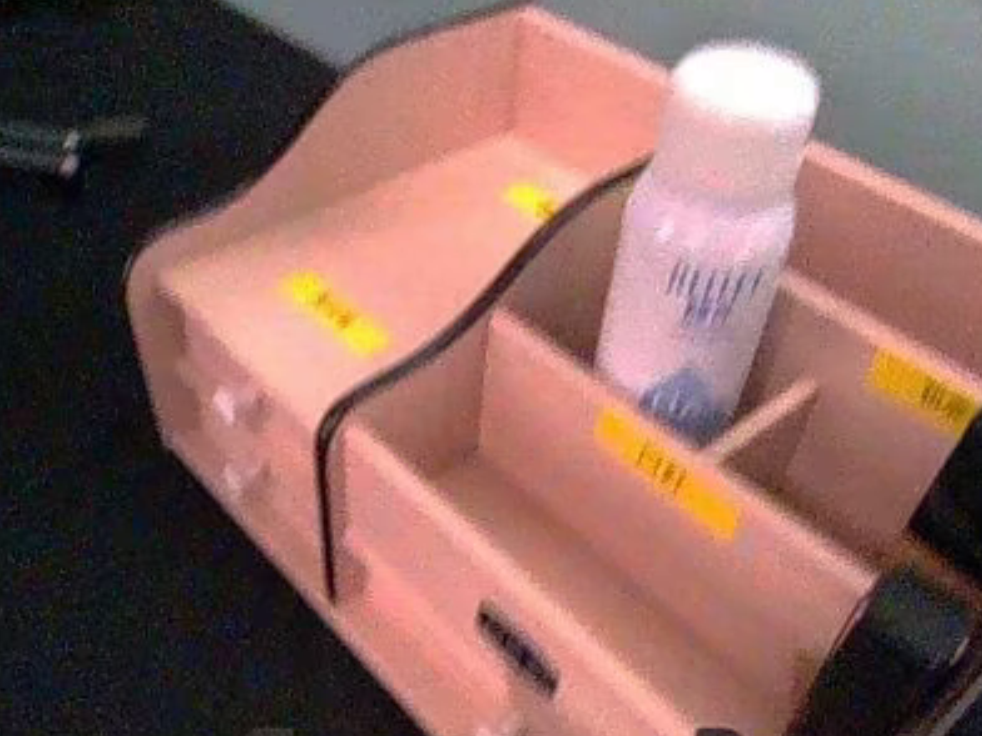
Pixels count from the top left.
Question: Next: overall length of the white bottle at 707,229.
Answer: It's about 9.9 cm long.

